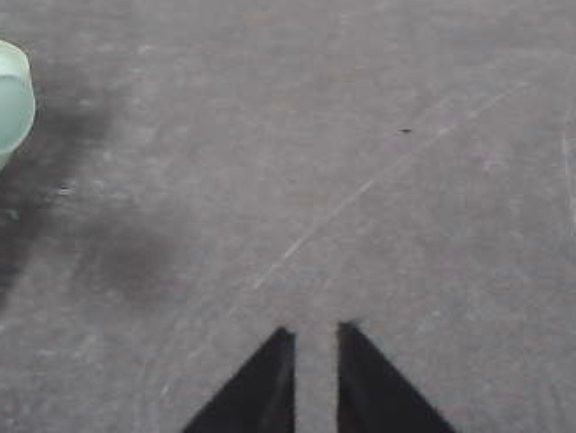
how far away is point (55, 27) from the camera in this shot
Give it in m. Approximately 0.555 m.
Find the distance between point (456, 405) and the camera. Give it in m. Approximately 0.286 m.
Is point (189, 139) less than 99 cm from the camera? Yes.
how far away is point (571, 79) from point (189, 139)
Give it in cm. Approximately 27.0 cm.
